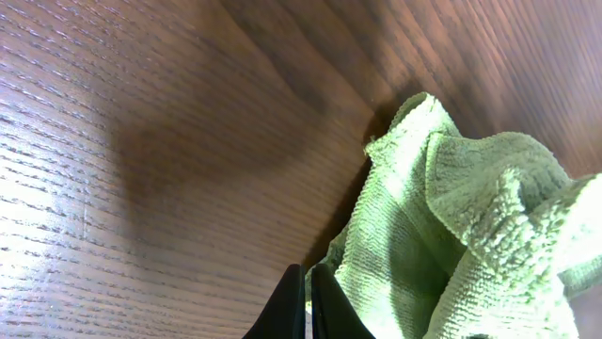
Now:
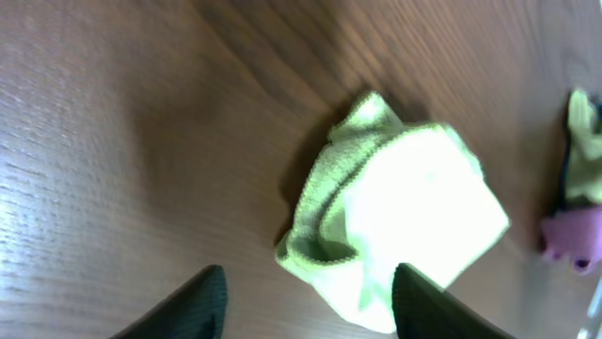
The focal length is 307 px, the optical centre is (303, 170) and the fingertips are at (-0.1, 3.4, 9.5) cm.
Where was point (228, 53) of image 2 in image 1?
[243, 38]
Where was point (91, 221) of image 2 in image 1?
[55, 268]
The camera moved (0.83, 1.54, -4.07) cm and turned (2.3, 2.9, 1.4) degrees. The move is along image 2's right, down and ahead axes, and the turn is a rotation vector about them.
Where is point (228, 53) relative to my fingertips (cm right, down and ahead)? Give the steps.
In image 1: (243, 38)
Lens distortion: small
Corrected for the turn = (243, 38) rotated by (-2.3, -2.9, -1.4) degrees = (225, 53)
Shift in x = 225 − 228 = -3 px, too small to triangulate
Depth ≈ 15.0 cm
Right of the camera = (x − centre x) × depth ÷ focal length = (228 − 303) × 15.0 ÷ 307 = -3.7 cm
Down from the camera = (y − centre y) × depth ÷ focal length = (53 − 170) × 15.0 ÷ 307 = -5.7 cm
Offset = (right, down, depth) − fingertips = (-3.7, -5.7, 15.0) − (-0.1, 3.4, 9.5) = (-3.6, -9.1, 5.5) cm
Is that point where the fingertips would close? no
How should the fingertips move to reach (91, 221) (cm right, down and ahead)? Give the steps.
In image 1: (55, 268)
Lens distortion: small
Corrected for the turn = (55, 268) rotated by (-2.3, -2.9, -1.4) degrees = (27, 293)
Shift in y = 293 − 221 = 72 px
Pixels from centre = 293 − 170 = 123 px
Depth = (focal length × move down − pixels from centre × move ahead) ÷ shift = (307 × 1.54 − 123 × (-4.07)) ÷ 72 = (472.78 − (-500.61)) ÷ 72 = 973.39 ÷ 72 = 13.5 cm
Right of the camera = (x − centre x) × depth ÷ focal length = (91 − 303) × 13.5 ÷ 307 = -9.3 cm
Down from the camera = (y − centre y) × depth ÷ focal length = (221 − 170) × 13.5 ÷ 307 = 2.2 cm
Offset = (right, down, depth) − fingertips = (-9.3, 2.2, 13.5) − (-0.1, 3.4, 9.5) = (-9.2, -1.2, 4.0) cm
Is that point where the fingertips would close? no
